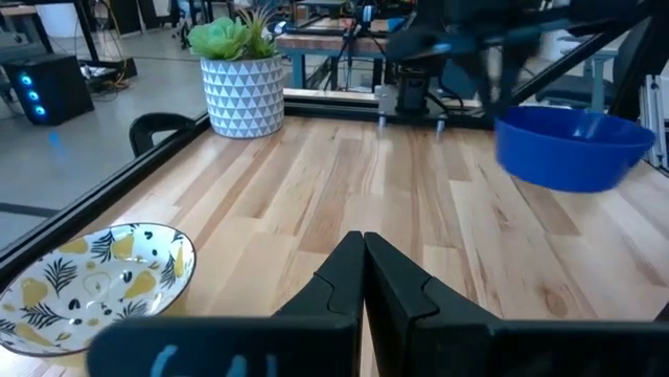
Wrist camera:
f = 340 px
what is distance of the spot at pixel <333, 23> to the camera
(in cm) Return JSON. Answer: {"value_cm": 182.9}
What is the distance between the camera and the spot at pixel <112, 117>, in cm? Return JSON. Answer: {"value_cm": 304.3}
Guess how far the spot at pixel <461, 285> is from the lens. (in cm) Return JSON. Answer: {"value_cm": 31.1}
